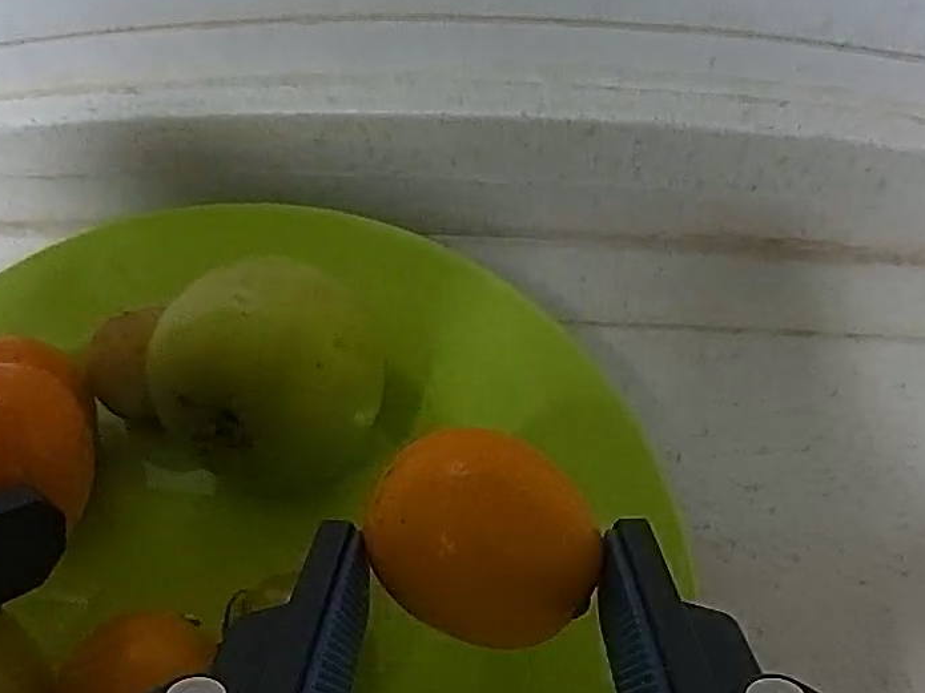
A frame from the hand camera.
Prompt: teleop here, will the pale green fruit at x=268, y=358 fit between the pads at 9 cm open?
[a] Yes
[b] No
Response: [a] Yes

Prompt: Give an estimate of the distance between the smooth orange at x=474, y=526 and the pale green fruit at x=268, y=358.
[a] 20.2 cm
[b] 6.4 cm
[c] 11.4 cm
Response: [b] 6.4 cm

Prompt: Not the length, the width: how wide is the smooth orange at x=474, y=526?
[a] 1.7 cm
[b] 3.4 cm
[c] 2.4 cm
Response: [b] 3.4 cm

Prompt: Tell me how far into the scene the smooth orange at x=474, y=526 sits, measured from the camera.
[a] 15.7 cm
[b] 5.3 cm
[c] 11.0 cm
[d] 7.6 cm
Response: [c] 11.0 cm

